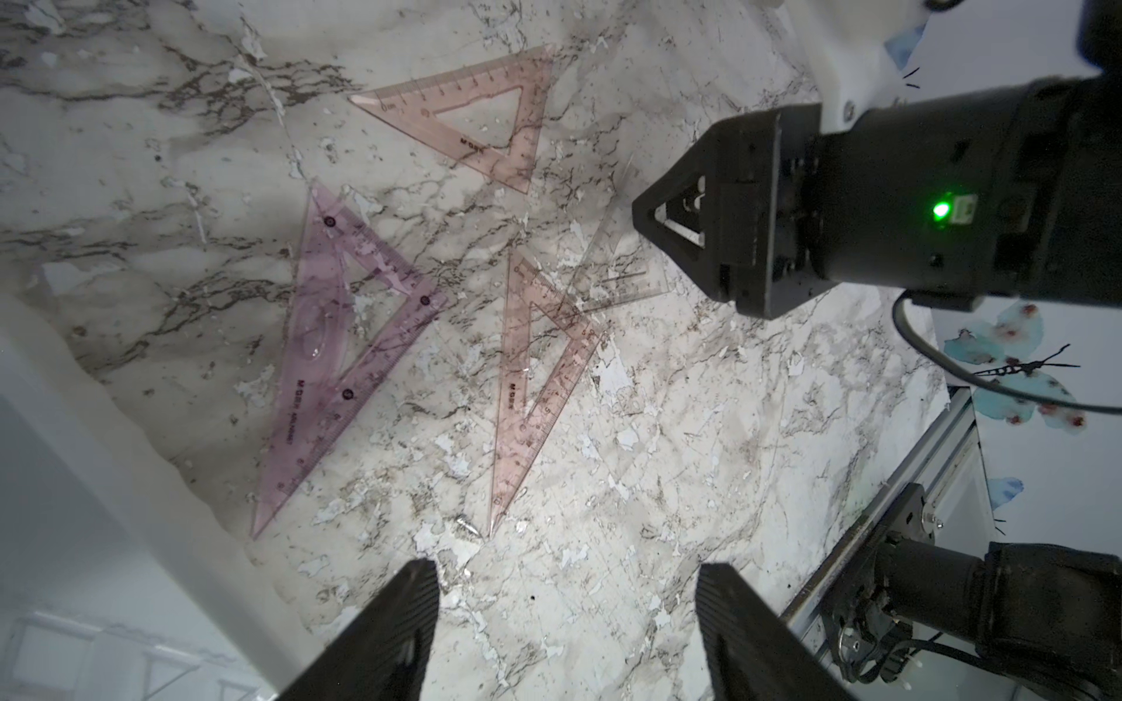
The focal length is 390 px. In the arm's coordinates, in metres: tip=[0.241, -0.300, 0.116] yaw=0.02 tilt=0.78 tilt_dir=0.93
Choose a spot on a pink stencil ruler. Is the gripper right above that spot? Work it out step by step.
Pink stencil ruler: pixel (321, 395)
Spot straight below the gripper: (449, 497)
Offset right in the image ≈ -0.054 m
Offset up in the image ≈ 0.043 m
Image right, in the arm's axes = (cos(yaw), sin(yaw)) = (cos(0.02), sin(0.02)) = (1.000, 0.020)
Image up, in the arm's axes = (-sin(yaw), cos(yaw)) = (-0.020, 1.000)
Move = offset right * image right + offset up * image up = -0.054 * (1.000, 0.020) + 0.043 * (-0.020, 1.000) = (-0.055, 0.042) m
Goal = tip + move = (0.241, -0.300) + (-0.055, 0.042) = (0.186, -0.258) m
Distance to move = sqrt((-0.055)^2 + 0.042^2) = 0.069 m
Lined up (within 0.02 m)? 0.069 >= 0.02, so no
